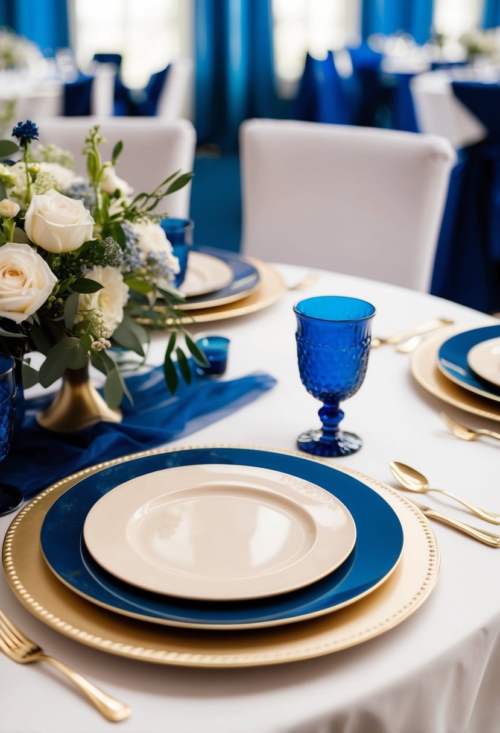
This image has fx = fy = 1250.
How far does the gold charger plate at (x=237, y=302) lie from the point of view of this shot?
Approx. 160.1 cm

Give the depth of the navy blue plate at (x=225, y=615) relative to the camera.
Approx. 91.3 cm

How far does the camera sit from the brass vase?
Approx. 126.2 cm

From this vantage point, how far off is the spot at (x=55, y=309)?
Approx. 113.4 cm

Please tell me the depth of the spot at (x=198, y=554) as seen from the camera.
Approx. 98.4 cm

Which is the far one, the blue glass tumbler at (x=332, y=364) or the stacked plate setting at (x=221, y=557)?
The blue glass tumbler

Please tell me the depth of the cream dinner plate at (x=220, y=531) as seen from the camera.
Approx. 101.7 cm

